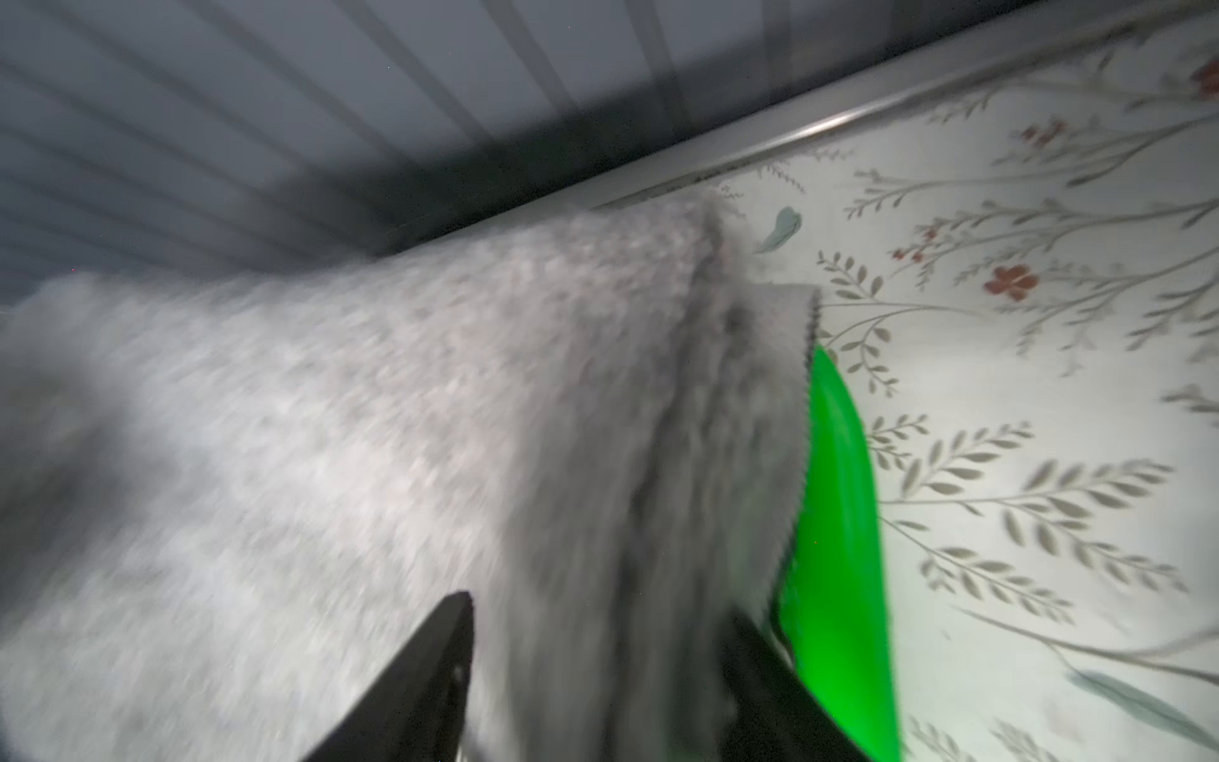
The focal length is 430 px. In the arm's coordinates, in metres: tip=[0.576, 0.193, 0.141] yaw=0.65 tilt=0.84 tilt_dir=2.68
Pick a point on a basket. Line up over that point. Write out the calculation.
Basket: pixel (837, 528)
Where the gripper would land: (712, 555)
Error right in the image: about 0.050 m
Error up in the image: about 0.018 m
Image right, in the arm's axes = (cos(yaw), sin(yaw)) = (cos(0.65), sin(0.65)) = (0.796, 0.605)
Image up, in the arm's axes = (-sin(yaw), cos(yaw)) = (-0.605, 0.796)
Move = error right * image right + error up * image up = 0.050 * (0.796, 0.605) + 0.018 * (-0.605, 0.796) = (0.029, 0.045) m
Goal = tip + move = (0.576, 0.193) + (0.029, 0.045) = (0.605, 0.238) m
Distance to move = sqrt(0.029^2 + 0.045^2) = 0.054 m
Lined up before moving (within 0.02 m)? 0.054 >= 0.02, so no
